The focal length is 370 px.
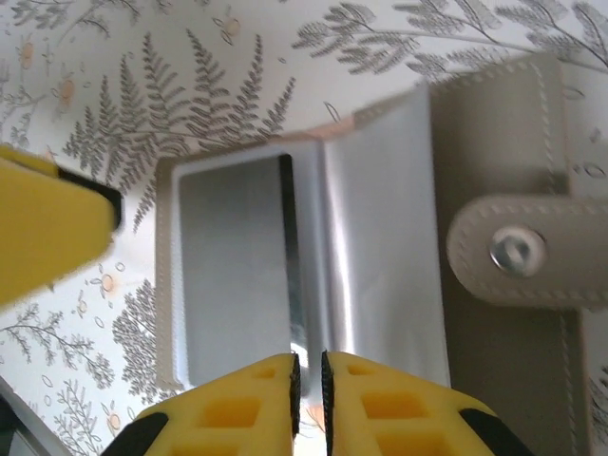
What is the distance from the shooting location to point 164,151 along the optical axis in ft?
0.59

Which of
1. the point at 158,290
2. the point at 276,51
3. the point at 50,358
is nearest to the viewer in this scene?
the point at 276,51

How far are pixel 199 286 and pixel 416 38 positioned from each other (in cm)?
12.3

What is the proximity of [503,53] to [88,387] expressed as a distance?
247 mm

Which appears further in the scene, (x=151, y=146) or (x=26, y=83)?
(x=26, y=83)

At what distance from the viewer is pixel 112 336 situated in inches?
7.66

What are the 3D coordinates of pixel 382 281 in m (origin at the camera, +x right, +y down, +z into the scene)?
(0.023, 0.017, 0.115)

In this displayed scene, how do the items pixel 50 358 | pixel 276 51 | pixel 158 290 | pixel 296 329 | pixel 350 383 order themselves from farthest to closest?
pixel 50 358
pixel 158 290
pixel 276 51
pixel 296 329
pixel 350 383

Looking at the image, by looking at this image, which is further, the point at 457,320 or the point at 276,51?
the point at 276,51

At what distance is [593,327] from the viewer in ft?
0.33

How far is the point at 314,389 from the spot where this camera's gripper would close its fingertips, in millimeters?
42

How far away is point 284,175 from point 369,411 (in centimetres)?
8.6

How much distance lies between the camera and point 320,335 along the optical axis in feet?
0.42

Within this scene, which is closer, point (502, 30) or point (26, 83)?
point (502, 30)

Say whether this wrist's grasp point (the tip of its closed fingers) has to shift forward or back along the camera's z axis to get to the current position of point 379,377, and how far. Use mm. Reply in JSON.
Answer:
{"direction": "back", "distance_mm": 19}

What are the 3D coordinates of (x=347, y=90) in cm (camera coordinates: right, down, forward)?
(1.5, -5.1, 13.8)

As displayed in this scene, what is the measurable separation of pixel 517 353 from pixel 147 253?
6.38 inches

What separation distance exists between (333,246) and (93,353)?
159 mm

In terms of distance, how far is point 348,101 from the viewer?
0.14m

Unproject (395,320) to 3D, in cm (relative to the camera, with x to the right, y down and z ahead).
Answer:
(2.7, 2.8, 11.2)

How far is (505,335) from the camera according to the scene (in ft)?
0.31

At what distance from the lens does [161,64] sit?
0.606 feet

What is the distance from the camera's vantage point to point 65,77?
0.22 meters

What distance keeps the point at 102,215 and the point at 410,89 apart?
103 mm

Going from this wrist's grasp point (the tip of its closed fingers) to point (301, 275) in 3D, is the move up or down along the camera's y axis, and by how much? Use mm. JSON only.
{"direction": "up", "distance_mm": 19}

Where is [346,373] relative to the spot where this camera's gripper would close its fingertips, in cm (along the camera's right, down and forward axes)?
(0.7, -0.5, -1.7)

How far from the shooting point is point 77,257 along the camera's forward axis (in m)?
0.08
